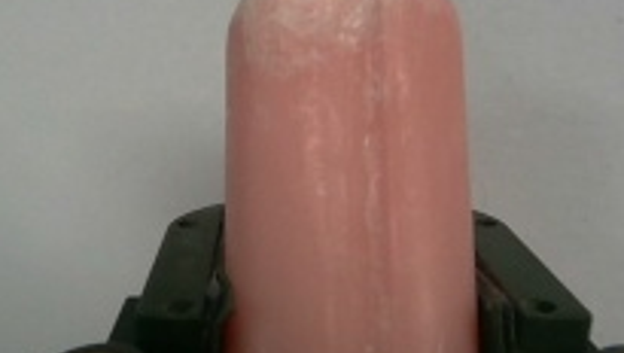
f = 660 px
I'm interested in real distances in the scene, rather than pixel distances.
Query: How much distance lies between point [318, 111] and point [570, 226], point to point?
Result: 9 centimetres or so.
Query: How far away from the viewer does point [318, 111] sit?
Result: I'd say 8 centimetres.
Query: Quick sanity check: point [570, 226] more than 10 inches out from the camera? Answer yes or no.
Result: No.
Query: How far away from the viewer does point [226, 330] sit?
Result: The camera is 8 centimetres from point [226, 330].
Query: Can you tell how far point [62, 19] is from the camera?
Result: About 16 centimetres.
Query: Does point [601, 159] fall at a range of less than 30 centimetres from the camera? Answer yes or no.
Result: Yes.
